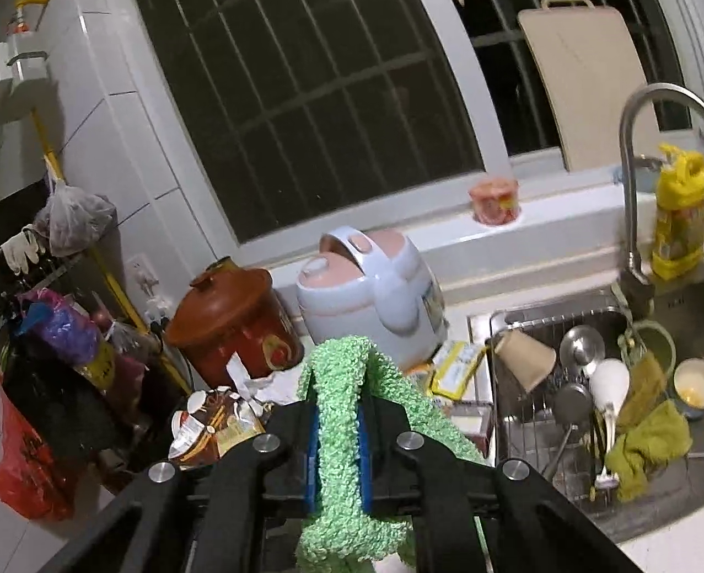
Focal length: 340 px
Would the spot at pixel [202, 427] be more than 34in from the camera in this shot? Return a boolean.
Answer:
false
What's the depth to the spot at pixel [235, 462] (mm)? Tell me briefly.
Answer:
The spot at pixel [235, 462] appears at a camera distance of 66mm.
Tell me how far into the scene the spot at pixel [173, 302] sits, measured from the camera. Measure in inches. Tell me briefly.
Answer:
The depth of the spot at pixel [173, 302] is 31.5in.
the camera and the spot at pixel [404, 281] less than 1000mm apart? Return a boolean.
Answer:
true
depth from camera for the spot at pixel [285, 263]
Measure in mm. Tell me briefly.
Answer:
Relative to the camera, the spot at pixel [285, 263] sits at a depth of 791mm.
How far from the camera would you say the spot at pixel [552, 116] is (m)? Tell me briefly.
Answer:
Along the camera's viewing axis, the spot at pixel [552, 116] is 0.590m out.
